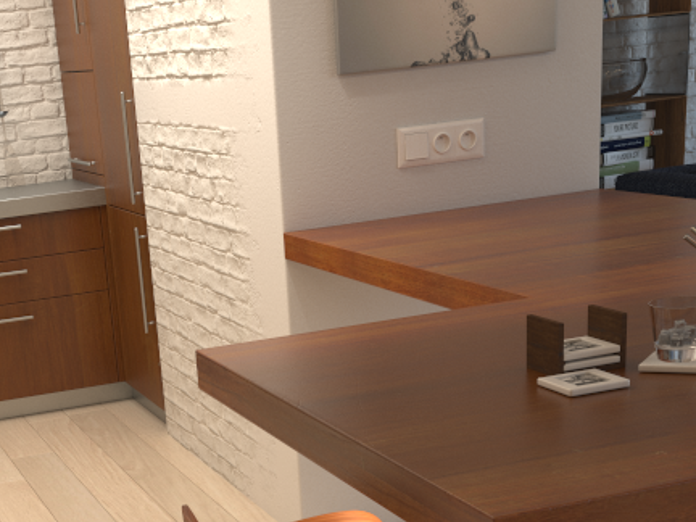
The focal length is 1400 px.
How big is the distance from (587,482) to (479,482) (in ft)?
0.41

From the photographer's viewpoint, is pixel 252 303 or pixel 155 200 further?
pixel 155 200

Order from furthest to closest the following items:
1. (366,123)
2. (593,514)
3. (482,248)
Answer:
(366,123) → (482,248) → (593,514)

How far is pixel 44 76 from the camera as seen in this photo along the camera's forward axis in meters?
6.52

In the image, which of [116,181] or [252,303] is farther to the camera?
[116,181]

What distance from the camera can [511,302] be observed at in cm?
283

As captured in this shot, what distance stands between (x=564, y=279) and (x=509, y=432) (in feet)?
3.75

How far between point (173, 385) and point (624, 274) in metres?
2.73

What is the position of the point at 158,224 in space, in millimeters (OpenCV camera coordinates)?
(-693, -136, 5328)

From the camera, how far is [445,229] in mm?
3895

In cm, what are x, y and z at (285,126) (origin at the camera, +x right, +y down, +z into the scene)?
(-18, -36, 408)

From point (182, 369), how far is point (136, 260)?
63 centimetres

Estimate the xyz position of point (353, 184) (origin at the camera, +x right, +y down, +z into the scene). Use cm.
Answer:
(1, -20, 418)

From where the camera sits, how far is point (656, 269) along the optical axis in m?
3.05

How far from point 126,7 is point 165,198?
70cm

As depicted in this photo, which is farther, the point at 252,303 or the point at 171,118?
the point at 171,118

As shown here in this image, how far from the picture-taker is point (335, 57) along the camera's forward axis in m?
4.12

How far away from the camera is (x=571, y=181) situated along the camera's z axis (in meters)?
4.45

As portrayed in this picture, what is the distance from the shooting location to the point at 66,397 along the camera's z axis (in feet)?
20.1

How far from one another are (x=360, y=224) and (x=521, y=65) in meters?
0.65

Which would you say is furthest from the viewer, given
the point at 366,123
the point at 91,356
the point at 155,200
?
the point at 91,356

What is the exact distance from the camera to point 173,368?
540 cm

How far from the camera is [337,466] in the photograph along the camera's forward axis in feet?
6.56
